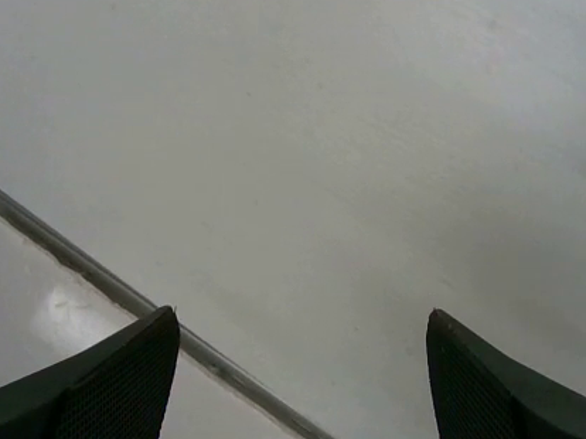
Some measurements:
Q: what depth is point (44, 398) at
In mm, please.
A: Maybe 85 mm.
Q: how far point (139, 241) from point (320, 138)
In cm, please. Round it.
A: Just about 19 cm.
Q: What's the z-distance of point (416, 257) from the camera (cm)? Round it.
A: Maybe 34 cm.
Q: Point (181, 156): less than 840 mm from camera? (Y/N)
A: Y
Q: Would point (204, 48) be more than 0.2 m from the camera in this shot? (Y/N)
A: Y
